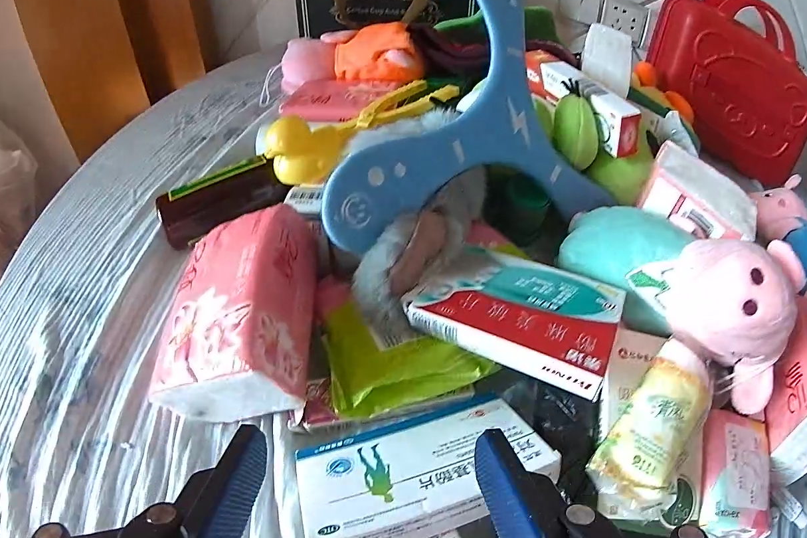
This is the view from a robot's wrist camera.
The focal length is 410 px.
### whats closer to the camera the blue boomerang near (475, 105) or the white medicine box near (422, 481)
the white medicine box

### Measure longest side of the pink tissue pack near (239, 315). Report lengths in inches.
4.9 inches

